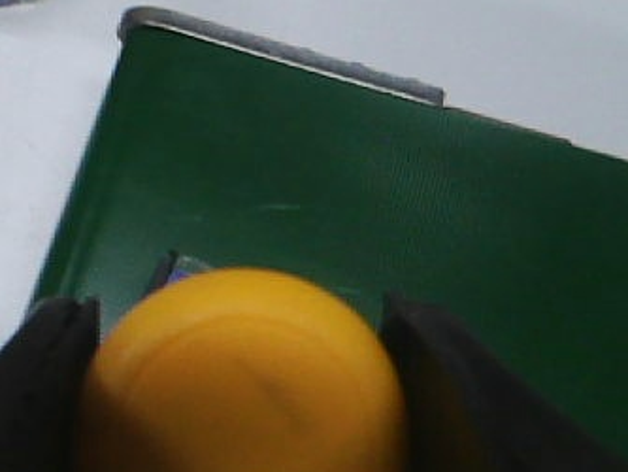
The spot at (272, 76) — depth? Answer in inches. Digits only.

8.5

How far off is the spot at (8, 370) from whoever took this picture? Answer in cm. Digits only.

9.8

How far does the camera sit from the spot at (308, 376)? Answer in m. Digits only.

0.107

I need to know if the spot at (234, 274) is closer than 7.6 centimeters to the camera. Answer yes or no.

no

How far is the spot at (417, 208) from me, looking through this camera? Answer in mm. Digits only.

217

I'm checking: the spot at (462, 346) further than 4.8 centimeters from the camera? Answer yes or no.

yes

